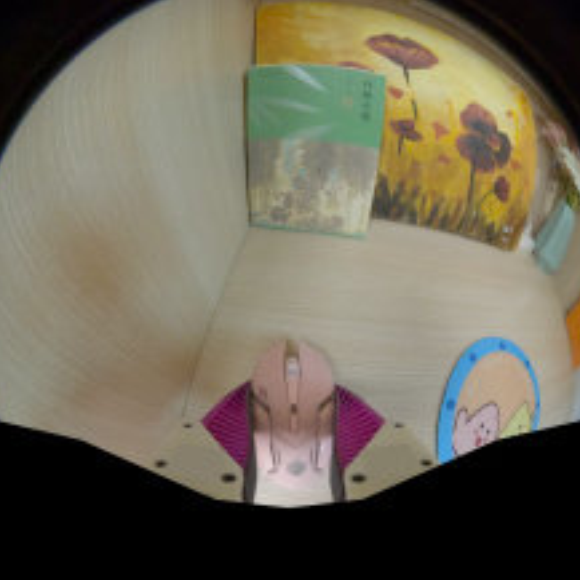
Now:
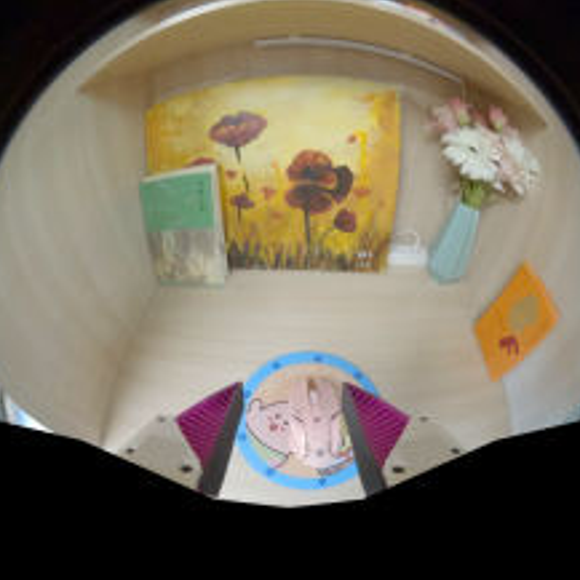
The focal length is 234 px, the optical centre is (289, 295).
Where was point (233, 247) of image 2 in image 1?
[383, 186]
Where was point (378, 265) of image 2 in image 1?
[513, 243]
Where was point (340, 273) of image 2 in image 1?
[483, 245]
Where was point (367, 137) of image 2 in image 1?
[518, 119]
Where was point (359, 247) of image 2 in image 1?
[506, 220]
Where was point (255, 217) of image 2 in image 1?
[419, 154]
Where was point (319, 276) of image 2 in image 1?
[467, 244]
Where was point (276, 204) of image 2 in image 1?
[446, 146]
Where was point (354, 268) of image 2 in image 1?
[496, 241]
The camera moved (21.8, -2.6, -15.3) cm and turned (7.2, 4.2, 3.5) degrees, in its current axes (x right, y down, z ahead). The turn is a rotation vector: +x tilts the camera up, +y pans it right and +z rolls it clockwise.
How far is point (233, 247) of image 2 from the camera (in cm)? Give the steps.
Match in image 1: (383, 186)
Lens distortion: too large to triangulate
Estimated depth: about 47.0 cm
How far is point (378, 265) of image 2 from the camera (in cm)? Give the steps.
Match in image 1: (513, 243)
Lens distortion: too large to triangulate
Estimated depth: about 46.9 cm
